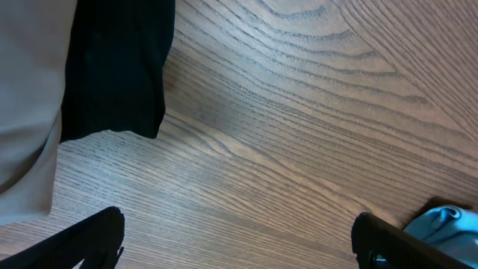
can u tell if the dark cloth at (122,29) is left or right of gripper Left
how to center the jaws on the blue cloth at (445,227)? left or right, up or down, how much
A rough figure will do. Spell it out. Right: twenty-four centimetres, then down: fifteen centimetres
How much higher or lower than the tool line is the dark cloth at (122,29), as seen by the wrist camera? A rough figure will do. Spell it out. Up: seven centimetres
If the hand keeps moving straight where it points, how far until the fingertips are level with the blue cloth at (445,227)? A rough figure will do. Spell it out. Fourteen centimetres
